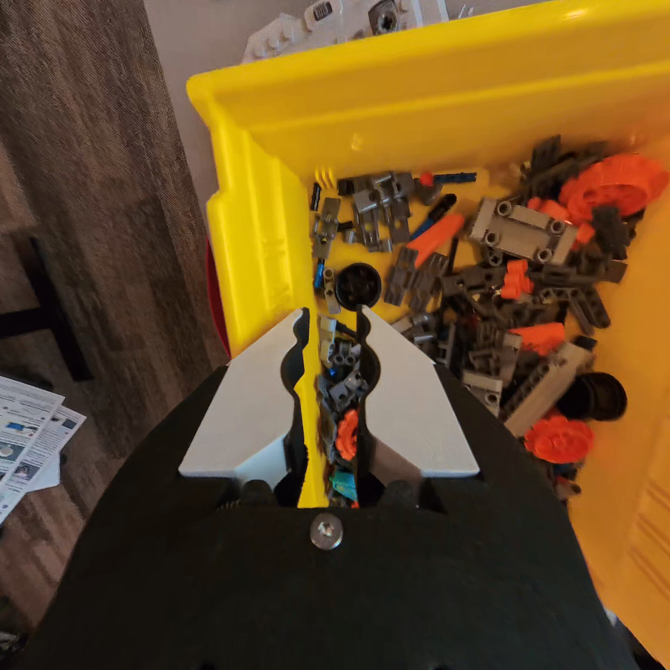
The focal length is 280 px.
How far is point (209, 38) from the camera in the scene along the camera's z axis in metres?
0.17

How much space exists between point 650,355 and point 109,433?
5.455 feet

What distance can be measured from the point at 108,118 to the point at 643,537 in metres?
1.36

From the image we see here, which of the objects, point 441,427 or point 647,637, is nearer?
point 441,427

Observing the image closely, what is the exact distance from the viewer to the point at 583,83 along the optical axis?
9.4cm

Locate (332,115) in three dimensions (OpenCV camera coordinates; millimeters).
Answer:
(-1, -82, 105)

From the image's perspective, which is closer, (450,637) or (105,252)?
(450,637)

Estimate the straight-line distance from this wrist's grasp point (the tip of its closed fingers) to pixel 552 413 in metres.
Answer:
0.17

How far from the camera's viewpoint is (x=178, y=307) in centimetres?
101.6

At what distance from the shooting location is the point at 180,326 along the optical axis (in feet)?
3.41

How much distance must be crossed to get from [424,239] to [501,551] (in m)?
0.16

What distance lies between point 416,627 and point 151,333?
1.25m

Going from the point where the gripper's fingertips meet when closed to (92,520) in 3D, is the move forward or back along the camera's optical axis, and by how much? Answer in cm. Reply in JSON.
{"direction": "back", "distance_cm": 9.7}

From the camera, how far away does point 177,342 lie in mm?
1059

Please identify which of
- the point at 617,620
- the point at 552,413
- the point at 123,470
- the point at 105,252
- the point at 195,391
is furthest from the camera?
the point at 105,252

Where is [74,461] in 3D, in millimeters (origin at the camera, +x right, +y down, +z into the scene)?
(-1237, 601, 1335)

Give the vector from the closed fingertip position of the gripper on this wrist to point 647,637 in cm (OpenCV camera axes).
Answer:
(17.9, 18.7, 0.8)

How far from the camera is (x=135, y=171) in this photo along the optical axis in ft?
2.94

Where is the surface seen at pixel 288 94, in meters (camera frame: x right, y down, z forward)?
(-0.015, -0.079, 0.092)

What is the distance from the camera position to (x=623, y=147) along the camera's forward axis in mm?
141

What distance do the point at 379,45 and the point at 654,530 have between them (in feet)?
0.85

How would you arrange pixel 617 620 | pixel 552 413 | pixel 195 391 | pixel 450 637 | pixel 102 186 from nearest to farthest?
pixel 450 637
pixel 195 391
pixel 552 413
pixel 617 620
pixel 102 186

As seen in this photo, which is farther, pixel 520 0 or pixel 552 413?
pixel 552 413

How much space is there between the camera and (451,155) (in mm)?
146

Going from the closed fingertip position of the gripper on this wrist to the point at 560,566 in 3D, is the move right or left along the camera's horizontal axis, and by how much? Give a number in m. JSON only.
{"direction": "right", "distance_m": 0.040}

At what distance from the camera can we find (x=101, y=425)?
124.0cm
